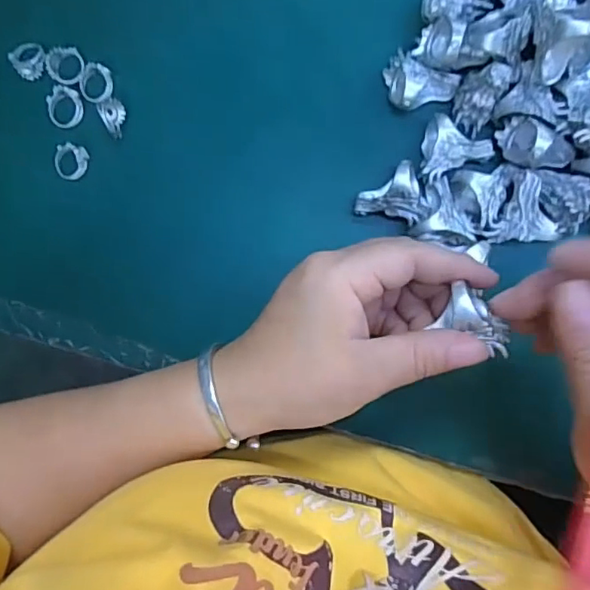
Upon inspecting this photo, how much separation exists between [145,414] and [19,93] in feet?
0.73

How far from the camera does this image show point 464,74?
0.29 m

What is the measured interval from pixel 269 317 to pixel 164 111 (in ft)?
0.55

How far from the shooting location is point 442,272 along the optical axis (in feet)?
0.77

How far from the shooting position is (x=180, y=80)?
0.32 metres

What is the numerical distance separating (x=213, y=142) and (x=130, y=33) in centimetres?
8.5

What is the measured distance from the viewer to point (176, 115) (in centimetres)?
32.2

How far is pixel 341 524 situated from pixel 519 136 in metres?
0.22

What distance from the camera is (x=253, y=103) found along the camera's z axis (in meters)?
0.32

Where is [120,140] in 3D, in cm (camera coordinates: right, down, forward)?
(-10.9, -9.5, 32.1)

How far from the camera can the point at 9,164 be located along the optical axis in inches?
12.92

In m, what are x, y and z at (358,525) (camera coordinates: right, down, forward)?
(0.024, 0.092, 0.214)

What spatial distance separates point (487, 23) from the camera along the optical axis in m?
0.28

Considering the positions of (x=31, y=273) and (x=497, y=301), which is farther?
(x=31, y=273)

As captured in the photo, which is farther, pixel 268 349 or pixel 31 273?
pixel 31 273

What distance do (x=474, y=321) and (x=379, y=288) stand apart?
0.137ft

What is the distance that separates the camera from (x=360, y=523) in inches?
8.45

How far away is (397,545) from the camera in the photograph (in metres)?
0.21

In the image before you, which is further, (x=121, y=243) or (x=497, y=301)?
(x=121, y=243)

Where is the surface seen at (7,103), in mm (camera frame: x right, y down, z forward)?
(-183, -120, 323)

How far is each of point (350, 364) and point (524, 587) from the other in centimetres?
10.6
